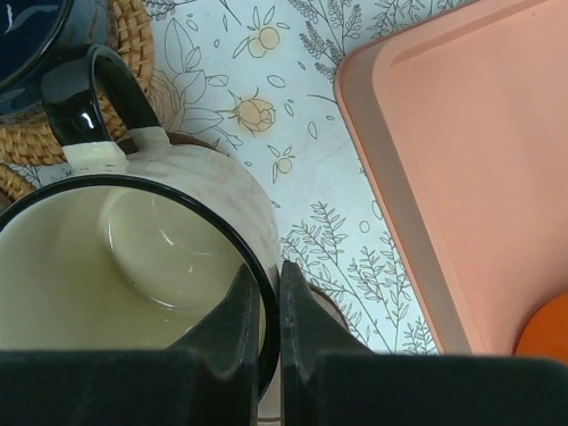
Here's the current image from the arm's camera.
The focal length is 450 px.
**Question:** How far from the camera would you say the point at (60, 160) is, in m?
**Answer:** Roughly 0.208 metres from the viewpoint.

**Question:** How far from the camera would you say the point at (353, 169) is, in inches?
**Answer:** It's 9.4 inches away.

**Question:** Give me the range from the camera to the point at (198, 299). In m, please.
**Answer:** Somewhere near 0.184 metres.

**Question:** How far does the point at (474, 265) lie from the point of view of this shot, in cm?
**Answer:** Roughly 24.2 centimetres.

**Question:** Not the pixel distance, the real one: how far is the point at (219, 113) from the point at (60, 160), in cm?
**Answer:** It's about 7.9 centimetres.

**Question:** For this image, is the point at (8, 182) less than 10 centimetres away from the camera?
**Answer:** Nope

